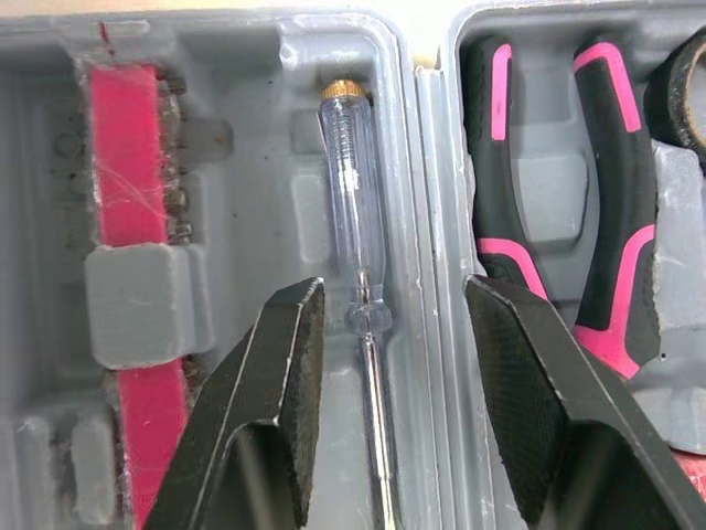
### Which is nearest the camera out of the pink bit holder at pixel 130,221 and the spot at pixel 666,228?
pink bit holder at pixel 130,221

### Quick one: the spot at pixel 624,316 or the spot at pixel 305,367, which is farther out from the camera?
spot at pixel 624,316

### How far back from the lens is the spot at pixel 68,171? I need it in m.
0.119

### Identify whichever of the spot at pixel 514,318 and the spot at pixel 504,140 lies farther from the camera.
spot at pixel 504,140

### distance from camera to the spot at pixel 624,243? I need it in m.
0.121

